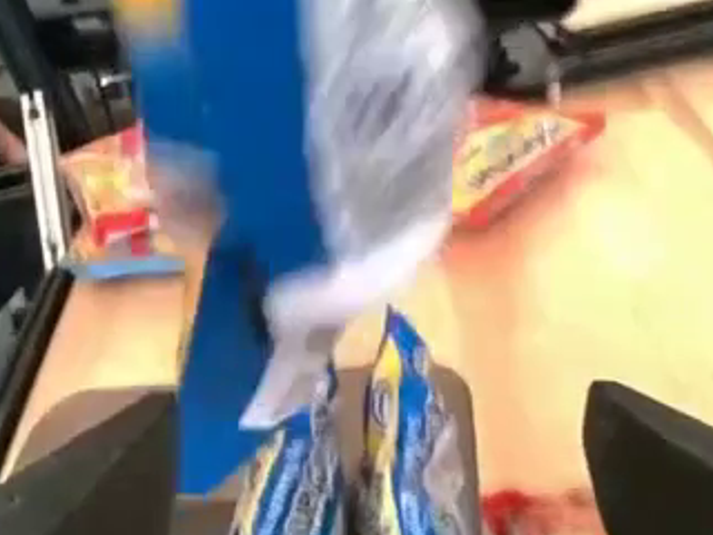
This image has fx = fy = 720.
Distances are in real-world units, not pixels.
[INFO] the point at (141, 172) distance from the point at (76, 409): 0.254 m
[INFO] the point at (515, 277) camera range: 0.455 m
[INFO] the point at (696, 130) camera range: 0.539 m
[INFO] camera-to-point at (76, 409) distance: 0.330 m
